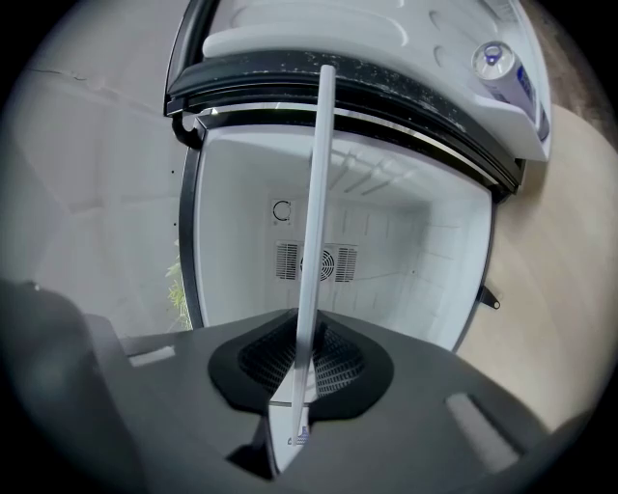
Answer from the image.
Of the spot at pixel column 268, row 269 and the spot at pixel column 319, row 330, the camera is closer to the spot at pixel column 319, row 330.
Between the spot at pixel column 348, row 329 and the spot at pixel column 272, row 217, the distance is 30.5 centimeters.
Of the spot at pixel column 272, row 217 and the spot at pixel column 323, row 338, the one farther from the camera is the spot at pixel column 272, row 217.
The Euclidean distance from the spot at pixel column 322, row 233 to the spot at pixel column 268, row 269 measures 30.2 centimeters.
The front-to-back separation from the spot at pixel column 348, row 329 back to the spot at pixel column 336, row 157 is 7.9 centimeters.
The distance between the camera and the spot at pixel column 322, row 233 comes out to 8.4 centimeters.
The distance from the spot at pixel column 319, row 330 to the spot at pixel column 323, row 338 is 0.6 centimeters.
